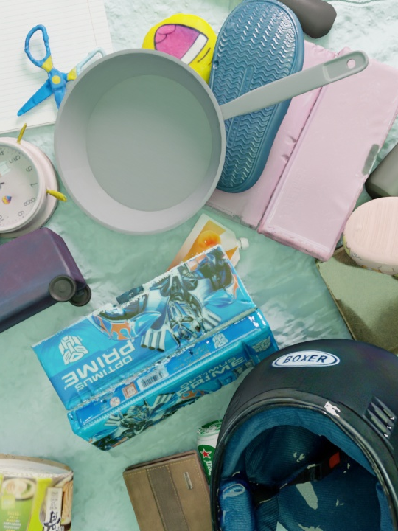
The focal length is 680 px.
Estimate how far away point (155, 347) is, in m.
0.717
